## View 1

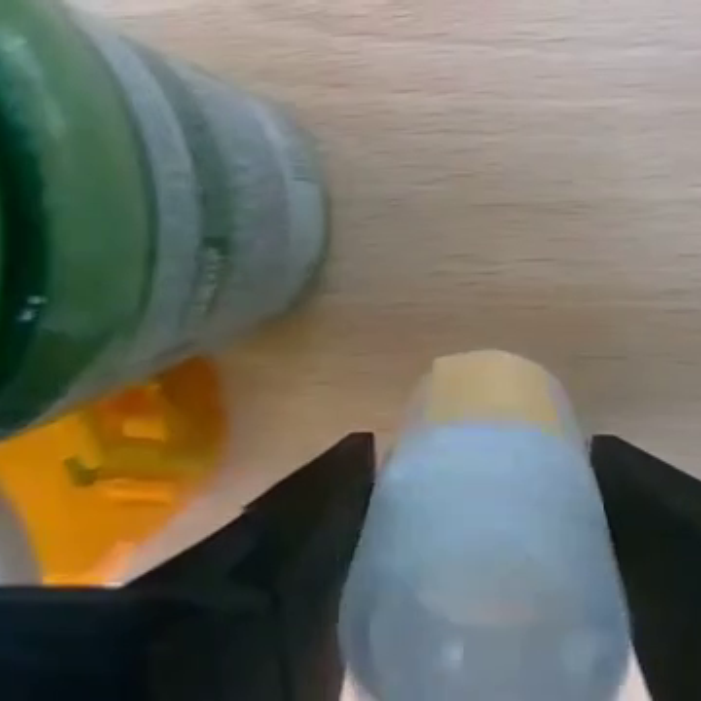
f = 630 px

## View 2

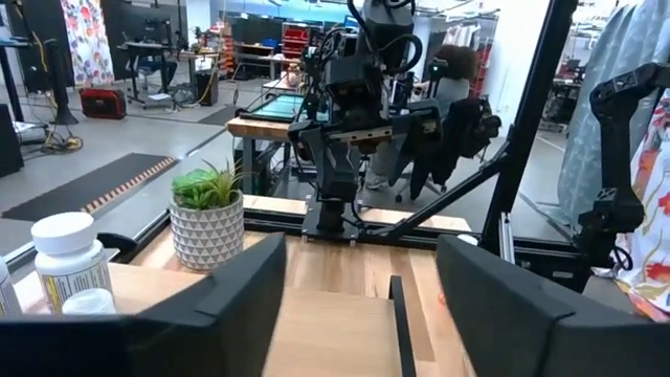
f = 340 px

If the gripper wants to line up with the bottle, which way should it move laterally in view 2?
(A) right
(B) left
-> (B)
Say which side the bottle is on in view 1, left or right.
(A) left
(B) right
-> (B)
